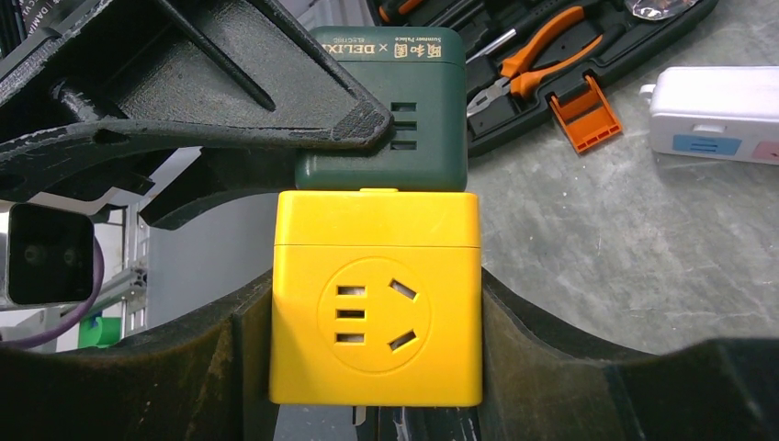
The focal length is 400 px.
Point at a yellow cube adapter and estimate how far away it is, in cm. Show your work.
Location: (377, 334)
Endpoints: (375, 405), (378, 189)
Apparent span = √((378 − 375)² + (405 − 189)²) = 216 px
Real span ≈ 5.8 cm
Depth = focal length × real span / apparent span = 400 × 5.8 / 216 = 10.7 cm
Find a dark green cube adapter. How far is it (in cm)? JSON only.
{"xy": [404, 62], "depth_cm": 12.6}
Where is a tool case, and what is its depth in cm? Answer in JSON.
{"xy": [602, 43], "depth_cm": 30.4}
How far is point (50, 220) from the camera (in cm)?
17.0
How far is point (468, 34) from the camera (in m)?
0.38
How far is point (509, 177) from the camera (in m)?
0.35
